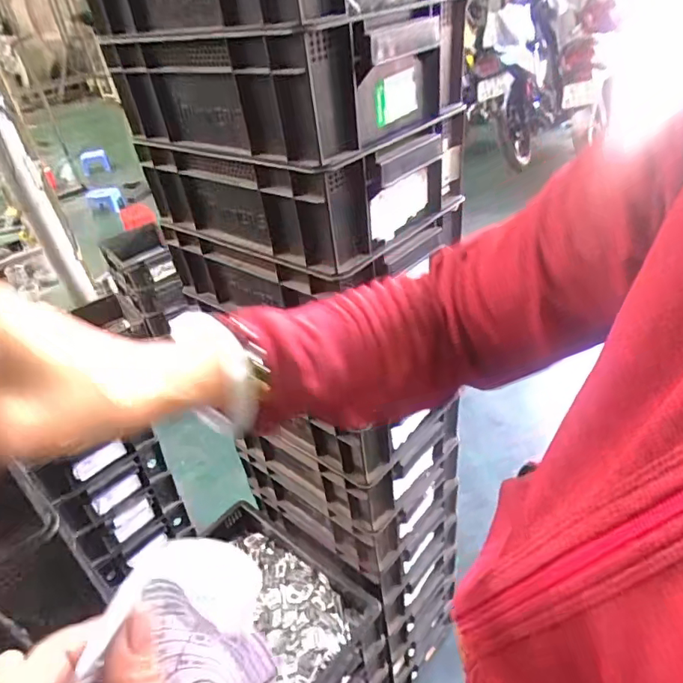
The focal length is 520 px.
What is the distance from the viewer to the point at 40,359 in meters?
0.192

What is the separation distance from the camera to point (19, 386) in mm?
191

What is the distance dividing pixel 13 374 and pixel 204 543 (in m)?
0.093

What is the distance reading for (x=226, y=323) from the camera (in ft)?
0.867

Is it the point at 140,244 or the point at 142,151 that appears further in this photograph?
the point at 140,244

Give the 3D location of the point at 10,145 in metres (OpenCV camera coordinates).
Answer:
(-1.266, -0.750, 1.986)

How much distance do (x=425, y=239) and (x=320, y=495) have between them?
435 mm

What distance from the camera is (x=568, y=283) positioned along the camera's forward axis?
28.3cm

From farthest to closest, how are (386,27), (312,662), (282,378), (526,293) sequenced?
(312,662) → (386,27) → (526,293) → (282,378)

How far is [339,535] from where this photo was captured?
0.861 m

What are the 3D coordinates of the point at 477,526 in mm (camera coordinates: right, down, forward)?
(389, 530, 1483)

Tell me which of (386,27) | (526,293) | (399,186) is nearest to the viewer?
(526,293)

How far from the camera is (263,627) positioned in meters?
0.801

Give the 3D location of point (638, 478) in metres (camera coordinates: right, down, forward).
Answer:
(0.114, 0.052, 0.199)

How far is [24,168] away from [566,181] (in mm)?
2277

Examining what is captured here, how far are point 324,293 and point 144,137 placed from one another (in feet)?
0.983

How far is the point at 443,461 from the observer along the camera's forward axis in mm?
863

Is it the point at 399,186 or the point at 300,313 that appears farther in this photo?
the point at 399,186

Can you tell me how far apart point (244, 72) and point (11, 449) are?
38.0 cm

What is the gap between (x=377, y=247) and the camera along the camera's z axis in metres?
0.568

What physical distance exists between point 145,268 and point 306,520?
1294 millimetres

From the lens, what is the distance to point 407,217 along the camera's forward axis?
1.924ft

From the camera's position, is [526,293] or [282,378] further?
[526,293]
